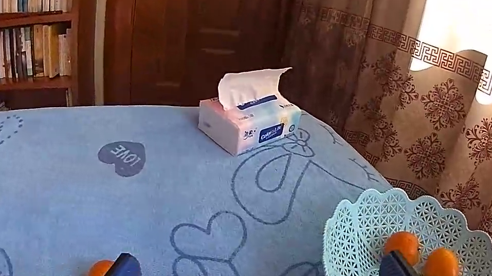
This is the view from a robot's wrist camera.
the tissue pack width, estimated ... 13.4 centimetres.
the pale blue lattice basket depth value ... 30.0 centimetres.
